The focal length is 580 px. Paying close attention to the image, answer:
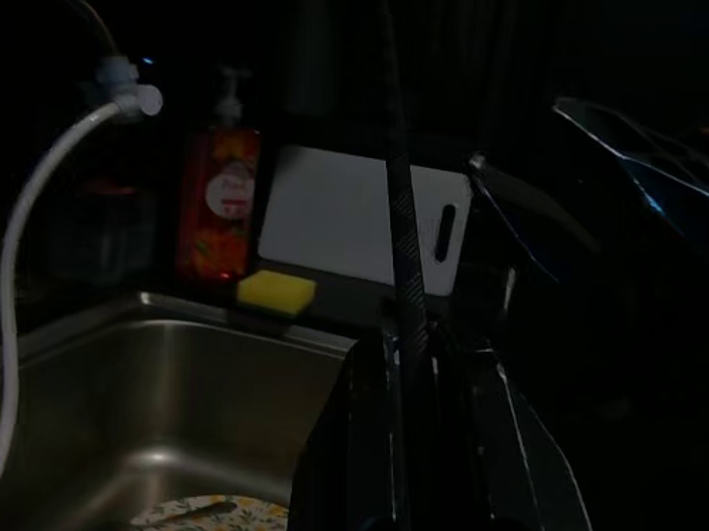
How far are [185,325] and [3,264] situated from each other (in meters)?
0.237

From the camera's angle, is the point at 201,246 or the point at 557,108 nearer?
the point at 557,108

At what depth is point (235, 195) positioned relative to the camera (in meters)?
0.763

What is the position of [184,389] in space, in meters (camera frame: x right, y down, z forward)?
(-0.207, 0.151, 0.703)

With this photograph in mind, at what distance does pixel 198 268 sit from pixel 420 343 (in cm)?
69.5

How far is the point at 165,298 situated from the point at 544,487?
2.312 ft

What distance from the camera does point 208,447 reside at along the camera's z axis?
2.336 ft

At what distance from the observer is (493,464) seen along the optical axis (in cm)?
6.8

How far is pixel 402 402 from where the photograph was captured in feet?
0.290

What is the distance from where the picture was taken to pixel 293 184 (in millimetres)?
939

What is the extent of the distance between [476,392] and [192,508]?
2.129 ft

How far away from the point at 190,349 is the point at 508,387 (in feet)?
2.168

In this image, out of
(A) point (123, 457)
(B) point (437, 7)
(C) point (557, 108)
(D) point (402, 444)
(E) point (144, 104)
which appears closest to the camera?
(D) point (402, 444)

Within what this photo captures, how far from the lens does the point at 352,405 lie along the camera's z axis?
0.256 ft

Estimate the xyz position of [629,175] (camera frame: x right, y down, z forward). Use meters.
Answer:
(0.059, -0.019, 0.124)

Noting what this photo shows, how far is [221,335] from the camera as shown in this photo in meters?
0.693

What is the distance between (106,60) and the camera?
51.8 cm

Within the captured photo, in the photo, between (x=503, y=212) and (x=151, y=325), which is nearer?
(x=503, y=212)

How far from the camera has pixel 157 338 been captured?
2.240 ft

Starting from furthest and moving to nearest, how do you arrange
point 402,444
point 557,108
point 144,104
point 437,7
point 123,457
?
point 437,7, point 123,457, point 144,104, point 557,108, point 402,444

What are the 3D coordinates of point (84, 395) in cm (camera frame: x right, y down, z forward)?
(-28.4, 13.7, 60.6)

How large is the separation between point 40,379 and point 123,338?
122 millimetres
